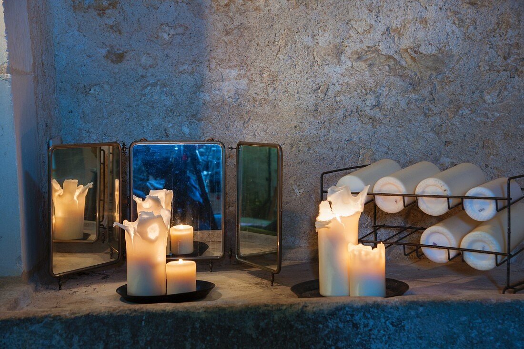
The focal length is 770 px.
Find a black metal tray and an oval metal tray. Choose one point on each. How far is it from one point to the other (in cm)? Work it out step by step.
Black metal tray: pixel (315, 286), depth ≈ 181.8 cm
Oval metal tray: pixel (168, 297), depth ≈ 173.1 cm
Gap across the image ≈ 33.4 cm
Depth gap = 181.8 − 173.1 = 8.7 cm
Total distance = √(gap across the image² + depth gap²) = √(33.4² + 8.7²) = 34.5 cm
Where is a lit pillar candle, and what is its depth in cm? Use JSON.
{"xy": [337, 238], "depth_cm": 171.4}
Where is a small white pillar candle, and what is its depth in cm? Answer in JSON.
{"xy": [367, 270], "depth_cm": 168.7}
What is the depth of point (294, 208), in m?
2.148
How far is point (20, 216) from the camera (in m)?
1.802
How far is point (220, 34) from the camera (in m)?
2.114
